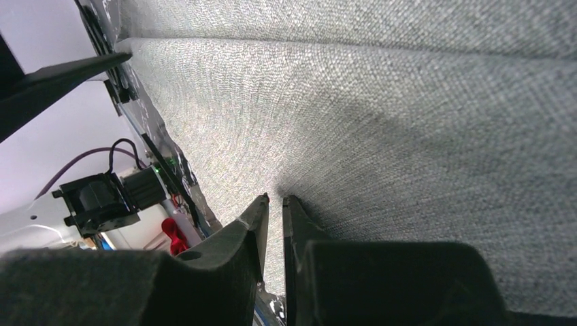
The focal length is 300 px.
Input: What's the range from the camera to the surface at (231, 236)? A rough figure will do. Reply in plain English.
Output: Approximately 9cm.
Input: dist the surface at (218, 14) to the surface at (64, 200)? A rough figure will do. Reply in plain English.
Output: I get 41cm.
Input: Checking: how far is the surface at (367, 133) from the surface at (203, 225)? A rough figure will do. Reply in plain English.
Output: I get 41cm.
